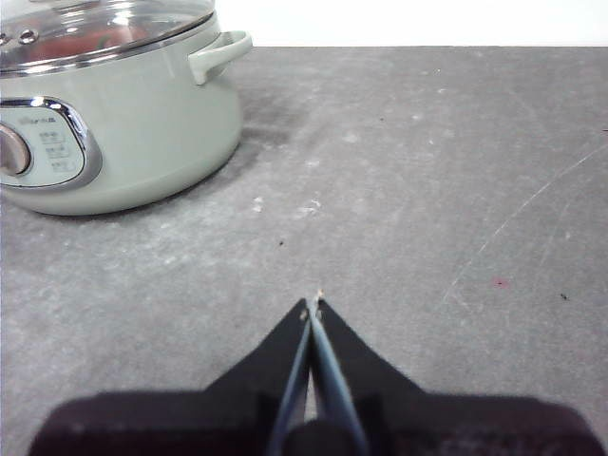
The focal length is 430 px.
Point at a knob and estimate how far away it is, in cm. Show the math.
Location: (15, 157)
Edge pixels: (15, 132), (15, 175)
Span in pixels = 175 − 132 = 43 px
Physical span ≈ 3.3 cm
Distance = focal length × physical span ÷ span in pixels = 430 × 3.3 ÷ 43 = 33.0 cm
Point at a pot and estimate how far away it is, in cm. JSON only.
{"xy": [121, 109], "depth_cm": 32.2}
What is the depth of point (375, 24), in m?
0.718
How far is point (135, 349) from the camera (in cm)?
26.6
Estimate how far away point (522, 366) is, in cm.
23.4
